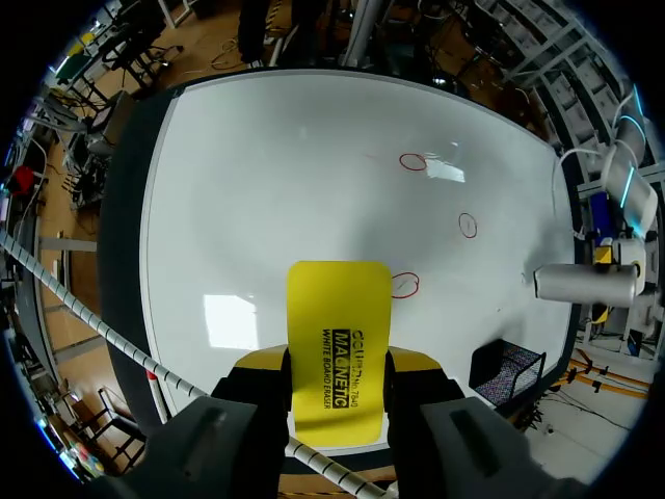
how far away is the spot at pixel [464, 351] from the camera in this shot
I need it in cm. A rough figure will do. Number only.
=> 26
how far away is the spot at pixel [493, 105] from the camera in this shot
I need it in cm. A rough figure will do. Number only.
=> 28
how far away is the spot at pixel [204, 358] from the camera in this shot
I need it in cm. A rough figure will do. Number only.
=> 22
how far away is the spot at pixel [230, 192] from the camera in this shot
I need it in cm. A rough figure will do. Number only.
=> 23
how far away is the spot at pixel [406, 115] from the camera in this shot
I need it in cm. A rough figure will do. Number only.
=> 26
